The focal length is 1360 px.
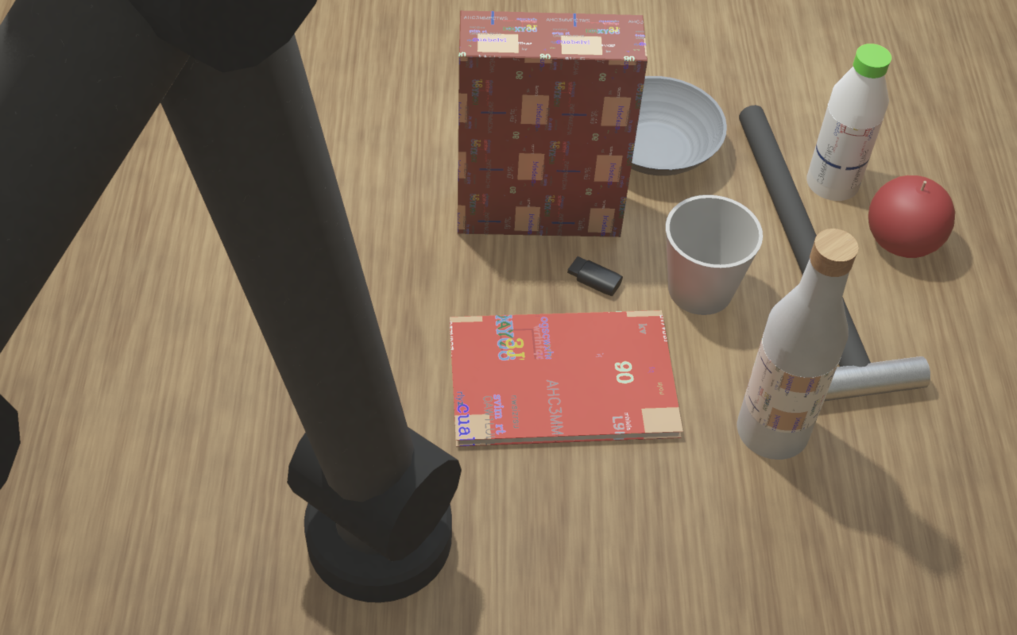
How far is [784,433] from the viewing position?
1.073 m

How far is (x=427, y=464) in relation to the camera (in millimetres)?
933

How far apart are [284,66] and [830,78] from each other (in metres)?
0.932

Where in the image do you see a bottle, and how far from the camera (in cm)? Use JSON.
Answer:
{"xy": [799, 353], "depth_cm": 99.4}

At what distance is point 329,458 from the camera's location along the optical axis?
2.877 feet

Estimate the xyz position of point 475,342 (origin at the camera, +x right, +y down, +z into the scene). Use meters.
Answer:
(-0.028, 0.021, 1.153)

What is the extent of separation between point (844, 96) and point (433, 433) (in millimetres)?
470

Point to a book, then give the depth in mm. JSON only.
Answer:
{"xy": [562, 379], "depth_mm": 1133}

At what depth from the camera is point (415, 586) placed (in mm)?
1006

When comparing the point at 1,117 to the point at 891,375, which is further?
the point at 891,375

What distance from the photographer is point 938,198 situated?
119.8 centimetres

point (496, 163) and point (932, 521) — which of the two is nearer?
point (932, 521)

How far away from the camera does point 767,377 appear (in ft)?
3.395

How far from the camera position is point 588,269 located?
47.35 inches

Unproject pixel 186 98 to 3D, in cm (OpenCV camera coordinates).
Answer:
(-13.4, -9.1, 56.4)

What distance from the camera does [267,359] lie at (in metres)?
1.147

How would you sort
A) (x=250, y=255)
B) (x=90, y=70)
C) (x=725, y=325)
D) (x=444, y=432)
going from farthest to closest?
(x=725, y=325)
(x=444, y=432)
(x=250, y=255)
(x=90, y=70)

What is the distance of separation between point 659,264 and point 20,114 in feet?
2.605

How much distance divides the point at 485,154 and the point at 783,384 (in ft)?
1.066
